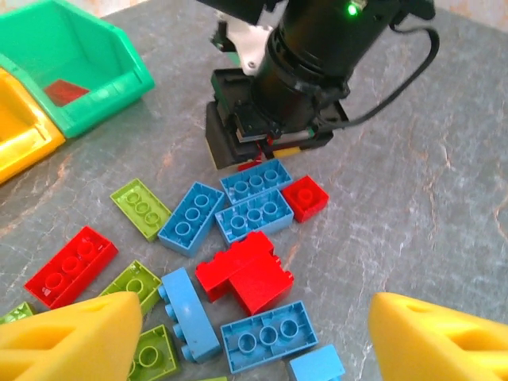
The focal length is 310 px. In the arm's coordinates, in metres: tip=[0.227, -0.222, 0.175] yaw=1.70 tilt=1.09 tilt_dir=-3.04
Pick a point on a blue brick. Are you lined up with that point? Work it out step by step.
Blue brick: pixel (259, 339)
Where the gripper would land if lowered vertically: (248, 368)
Error right in the image ≈ 0.008 m
Error up in the image ≈ 0.018 m
Image right, in the arm's axes = (cos(yaw), sin(yaw)) = (cos(1.70), sin(1.70)) = (-0.129, 0.992)
Image up, in the arm's axes = (-sin(yaw), cos(yaw)) = (-0.992, -0.129)
Move = error right · image right + error up · image up = 0.008 · (-0.129, 0.992) + 0.018 · (-0.992, -0.129) = (-0.019, 0.006) m
New position = tip + move = (0.227, -0.222) + (-0.019, 0.006) = (0.208, -0.216) m
Distance to move = √((-0.019)² + 0.006²) = 0.01992 m
Lined up (within 0.02 m)? 0.01992 < 0.02, so yes
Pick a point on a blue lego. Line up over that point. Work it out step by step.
Blue lego: pixel (187, 226)
Where the gripper would land if lowered vertically: (248, 368)
Error right in the image ≈ -0.053 m
Error up in the image ≈ 0.110 m
Image right, in the arm's axes = (cos(yaw), sin(yaw)) = (cos(1.70), sin(1.70)) = (-0.129, 0.992)
Image up, in the arm's axes = (-sin(yaw), cos(yaw)) = (-0.992, -0.129)
Move = error right · image right + error up · image up = -0.053 · (-0.129, 0.992) + 0.110 · (-0.992, -0.129) = (-0.102, -0.067) m
New position = tip + move = (0.227, -0.222) + (-0.102, -0.067) = (0.125, -0.289) m
Distance to move = √((-0.102)² + (-0.067)²) = 0.122 m
Lined up before the move (within 0.02 m)? 0.122 ≥ 0.02, so no
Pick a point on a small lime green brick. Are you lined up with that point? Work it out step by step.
Small lime green brick: pixel (148, 214)
Where the gripper would land if lowered vertically: (248, 368)
Error right in the image ≈ -0.093 m
Error up in the image ≈ 0.128 m
Image right, in the arm's axes = (cos(yaw), sin(yaw)) = (cos(1.70), sin(1.70)) = (-0.129, 0.992)
Image up, in the arm's axes = (-sin(yaw), cos(yaw)) = (-0.992, -0.129)
Move = error right · image right + error up · image up = -0.093 · (-0.129, 0.992) + 0.128 · (-0.992, -0.129) = (-0.115, -0.109) m
New position = tip + move = (0.227, -0.222) + (-0.115, -0.109) = (0.112, -0.331) m
Distance to move = √((-0.115)² + (-0.109)²) = 0.158 m
Lined up (within 0.02 m)? 0.158 ≥ 0.02, so no
